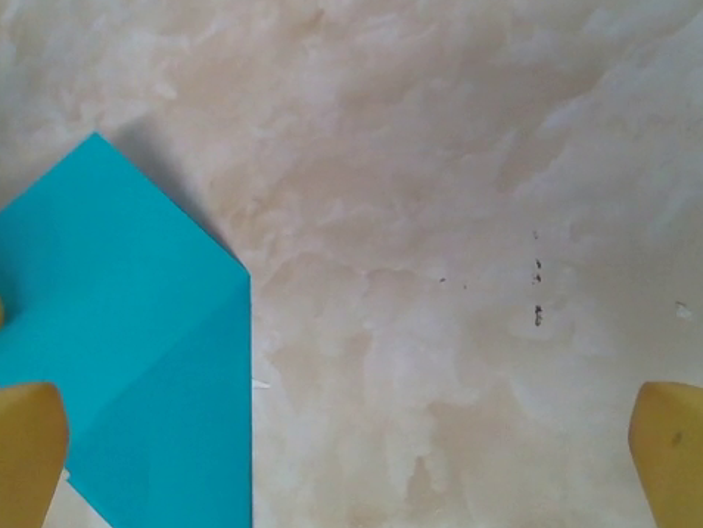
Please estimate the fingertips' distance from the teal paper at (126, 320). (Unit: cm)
16.7 cm.
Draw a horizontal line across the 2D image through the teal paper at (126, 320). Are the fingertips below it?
Yes.
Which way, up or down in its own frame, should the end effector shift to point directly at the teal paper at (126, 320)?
Down.
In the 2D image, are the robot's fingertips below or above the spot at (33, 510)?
Above.
